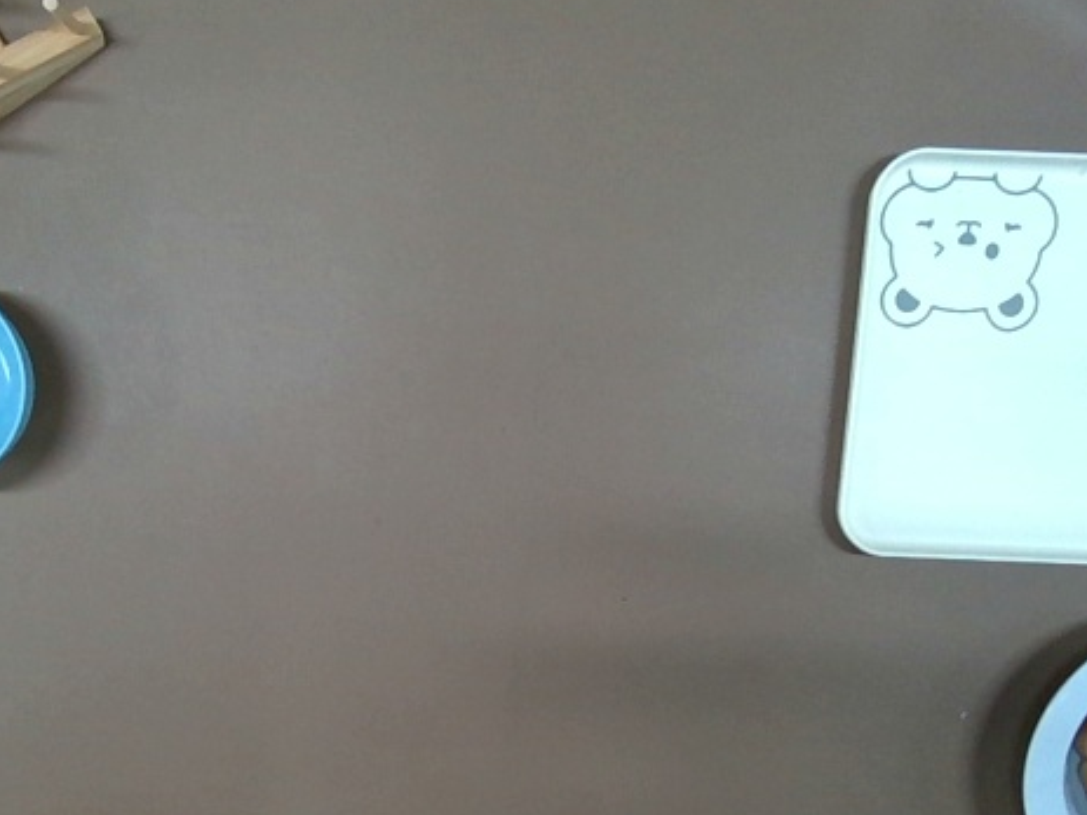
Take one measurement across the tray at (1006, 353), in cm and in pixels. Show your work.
Real size ≈ 26.6 cm
Opposite edges: (997, 557), (1012, 154)
Size in pixels = √((1012 − 997)² + (557 − 154)²) = 403 px
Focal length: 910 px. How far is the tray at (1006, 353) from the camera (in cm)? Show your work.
Depth = focal length × real size / size in pixels = 910 × 26.6 / 403 = 60.1 cm
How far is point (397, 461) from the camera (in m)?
0.625
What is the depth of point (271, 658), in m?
0.646
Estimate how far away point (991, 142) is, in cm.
58.9
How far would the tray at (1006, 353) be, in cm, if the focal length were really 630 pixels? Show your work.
Depth = focal length × real size / size in pixels = 630 × 26.6 / 403 = 41.6 cm
